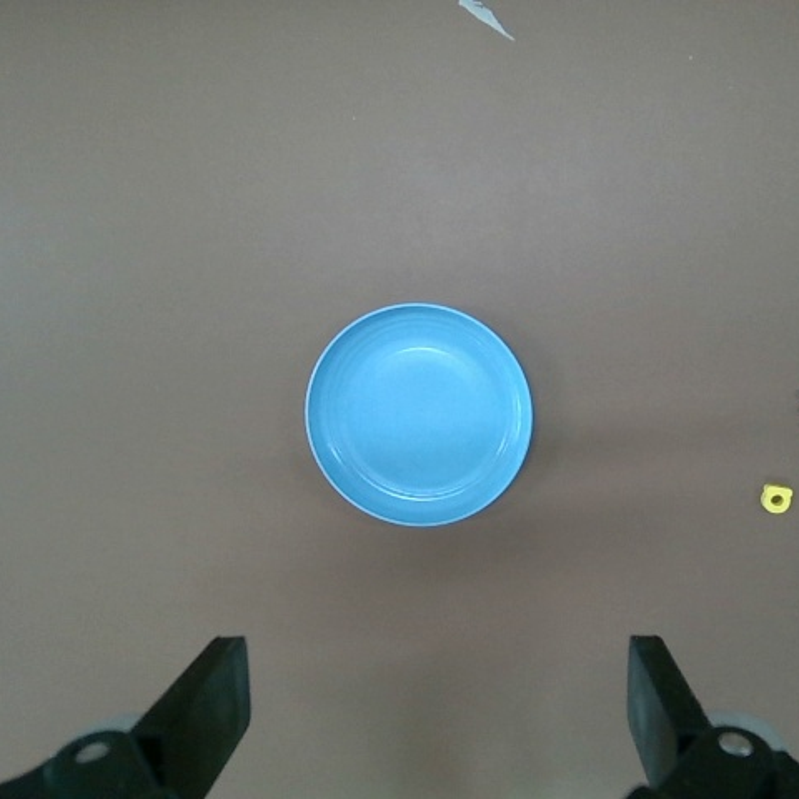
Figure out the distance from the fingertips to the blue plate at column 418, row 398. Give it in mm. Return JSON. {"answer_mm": 421}
